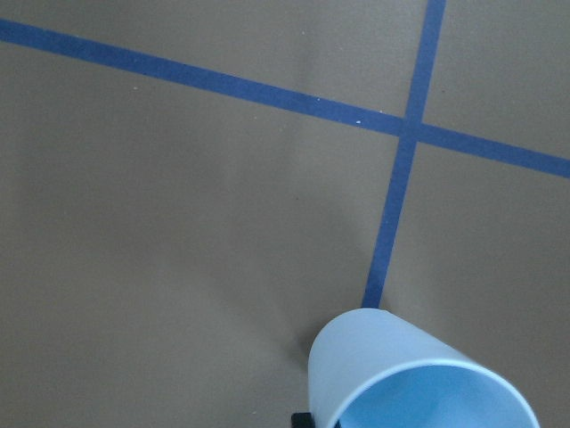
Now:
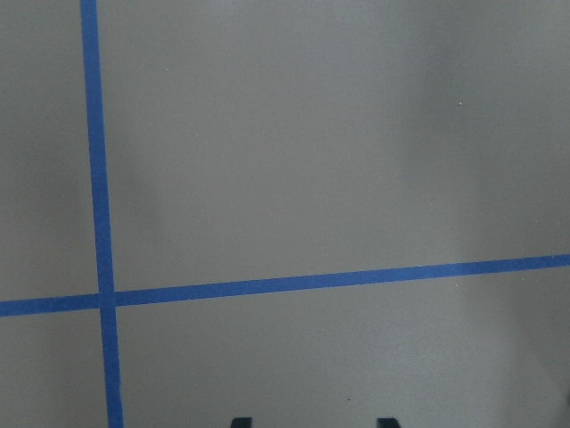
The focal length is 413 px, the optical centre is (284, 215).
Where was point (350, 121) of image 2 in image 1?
out of view
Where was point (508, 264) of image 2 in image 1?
[241, 86]
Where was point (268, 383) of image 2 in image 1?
out of view
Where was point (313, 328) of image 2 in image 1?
out of view
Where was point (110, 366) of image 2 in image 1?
out of view
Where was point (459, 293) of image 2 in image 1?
[140, 104]
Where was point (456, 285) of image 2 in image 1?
[138, 89]
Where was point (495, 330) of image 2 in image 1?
[192, 185]
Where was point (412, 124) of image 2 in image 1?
out of view
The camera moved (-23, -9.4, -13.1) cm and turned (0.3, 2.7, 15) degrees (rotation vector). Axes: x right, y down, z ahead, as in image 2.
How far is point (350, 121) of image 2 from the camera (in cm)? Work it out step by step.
In image 1: out of view, so can't triangulate
Estimated depth ≈ 30.6 cm
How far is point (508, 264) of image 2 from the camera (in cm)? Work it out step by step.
In image 1: (241, 86)
Lens distortion: small
Without the rotation = (241, 86) rotated by (-0.3, -2.7, -15) degrees = (190, 105)
Shift in x = 190 − 508 = -318 px
Pixels from centre = 190 − 284 = -94 px
Depth = (focal length × move right − pixels from centre × move ahead) ÷ shift = (413 × (-23) − (-94) × (-13.1)) ÷ (-318) = (-9499 − 1231.4) ÷ (-318) = -10730.4 ÷ (-318) = 33.7 cm
